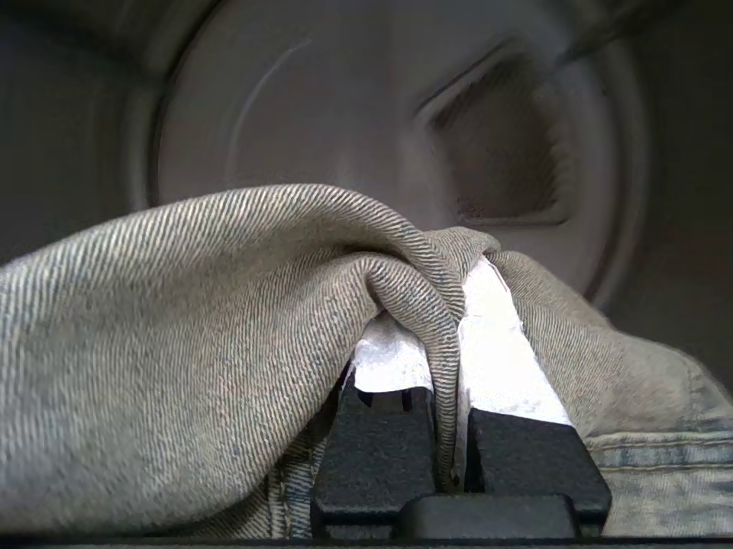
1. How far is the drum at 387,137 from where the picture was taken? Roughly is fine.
approx. 66 centimetres
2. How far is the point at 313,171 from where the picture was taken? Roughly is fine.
approx. 66 centimetres
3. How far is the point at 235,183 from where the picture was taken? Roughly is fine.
approx. 65 centimetres
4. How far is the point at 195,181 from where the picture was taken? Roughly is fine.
approx. 63 centimetres
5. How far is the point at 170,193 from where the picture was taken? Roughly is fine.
approx. 62 centimetres
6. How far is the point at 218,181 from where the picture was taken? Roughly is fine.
approx. 64 centimetres
